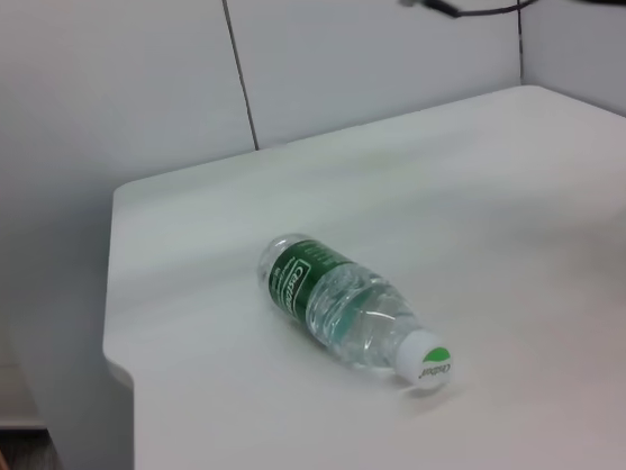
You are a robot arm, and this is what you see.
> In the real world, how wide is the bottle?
0.061 meters.
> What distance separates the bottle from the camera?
0.442 meters.
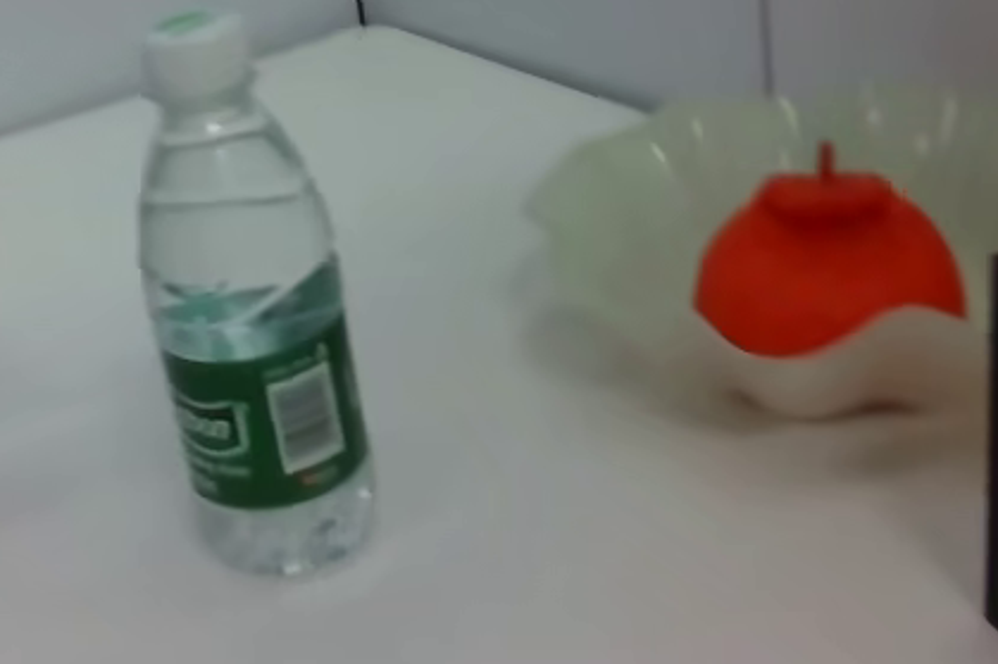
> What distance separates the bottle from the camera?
0.421 meters.
